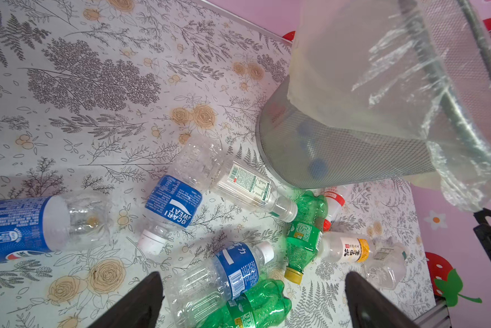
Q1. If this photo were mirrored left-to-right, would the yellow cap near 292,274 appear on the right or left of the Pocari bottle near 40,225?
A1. left

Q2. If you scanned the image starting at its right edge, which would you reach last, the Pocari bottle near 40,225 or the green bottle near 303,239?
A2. the Pocari bottle

